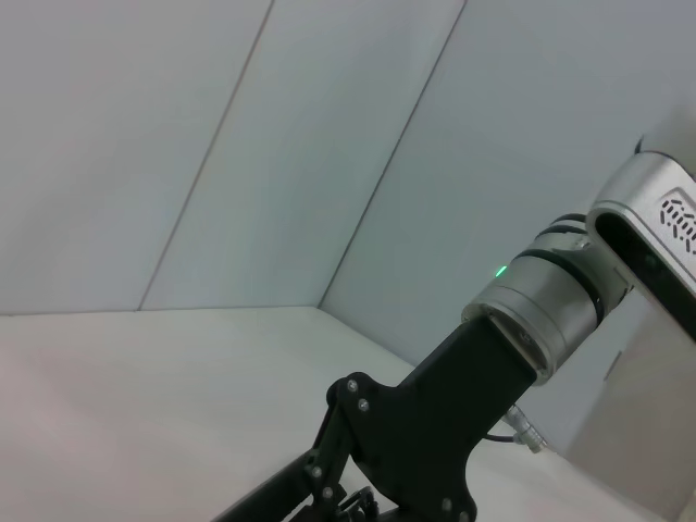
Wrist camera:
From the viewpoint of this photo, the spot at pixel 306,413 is 23.9 inches away.
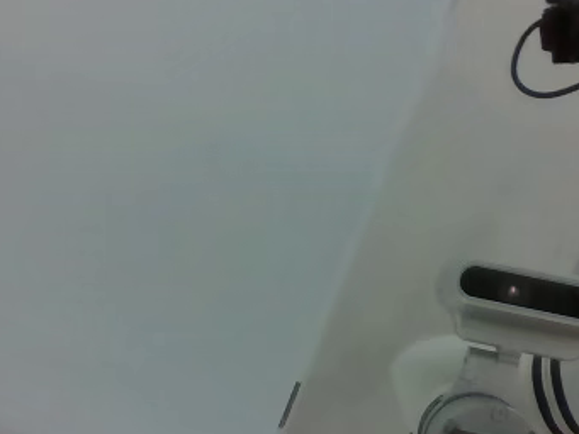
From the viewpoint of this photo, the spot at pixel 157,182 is 35.6 inches away.
